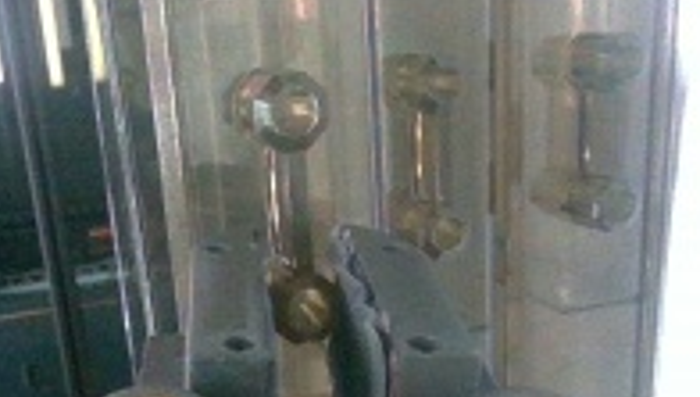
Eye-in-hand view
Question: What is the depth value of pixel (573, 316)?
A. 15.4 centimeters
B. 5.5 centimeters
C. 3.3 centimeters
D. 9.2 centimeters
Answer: A

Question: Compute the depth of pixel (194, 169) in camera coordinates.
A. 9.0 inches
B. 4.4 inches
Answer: B

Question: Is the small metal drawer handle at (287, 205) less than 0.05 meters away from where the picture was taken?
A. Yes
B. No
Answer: B

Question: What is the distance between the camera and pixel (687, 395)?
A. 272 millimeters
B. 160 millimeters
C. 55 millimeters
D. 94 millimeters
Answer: B

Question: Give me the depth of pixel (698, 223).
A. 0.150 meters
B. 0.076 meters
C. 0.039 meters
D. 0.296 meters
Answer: A

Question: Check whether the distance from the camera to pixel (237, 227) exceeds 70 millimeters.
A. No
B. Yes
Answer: B

